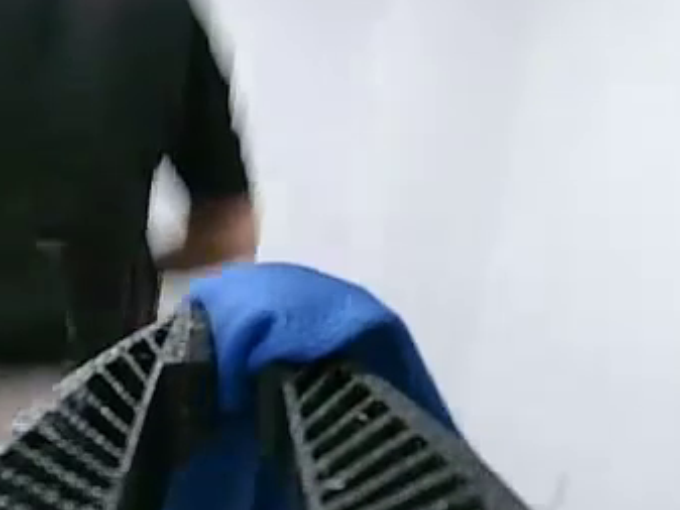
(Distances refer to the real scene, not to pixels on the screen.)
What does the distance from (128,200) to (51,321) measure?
0.437ft

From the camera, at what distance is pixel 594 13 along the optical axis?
1.712 metres

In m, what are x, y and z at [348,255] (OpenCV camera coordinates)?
(0.020, 0.000, 2.344)

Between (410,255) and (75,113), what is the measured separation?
1.397 metres

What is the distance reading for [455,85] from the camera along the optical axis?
207.5cm

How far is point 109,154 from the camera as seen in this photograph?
0.808 metres

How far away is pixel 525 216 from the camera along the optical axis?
1798 millimetres

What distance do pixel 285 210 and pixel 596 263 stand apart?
0.928 metres

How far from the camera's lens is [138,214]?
0.848 metres

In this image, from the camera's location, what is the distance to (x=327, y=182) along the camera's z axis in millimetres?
2353

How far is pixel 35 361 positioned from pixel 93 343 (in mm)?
59

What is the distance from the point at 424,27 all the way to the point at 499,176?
20.75 inches

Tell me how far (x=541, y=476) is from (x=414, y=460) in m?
1.631

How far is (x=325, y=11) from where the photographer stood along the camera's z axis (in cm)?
237.8

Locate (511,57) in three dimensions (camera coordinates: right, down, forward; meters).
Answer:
(0.355, -0.411, 1.911)

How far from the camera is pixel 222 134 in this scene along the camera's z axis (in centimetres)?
95.8

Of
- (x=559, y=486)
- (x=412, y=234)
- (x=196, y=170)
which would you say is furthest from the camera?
(x=412, y=234)

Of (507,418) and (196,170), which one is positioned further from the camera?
(507,418)

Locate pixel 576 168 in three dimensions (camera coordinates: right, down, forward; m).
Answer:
(0.426, -0.159, 1.697)

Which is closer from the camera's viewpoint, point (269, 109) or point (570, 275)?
point (570, 275)

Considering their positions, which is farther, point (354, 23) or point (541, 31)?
point (354, 23)

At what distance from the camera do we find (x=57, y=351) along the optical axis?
2.527 feet

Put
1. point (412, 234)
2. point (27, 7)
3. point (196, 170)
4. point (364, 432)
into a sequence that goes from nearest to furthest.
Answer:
point (364, 432) → point (27, 7) → point (196, 170) → point (412, 234)
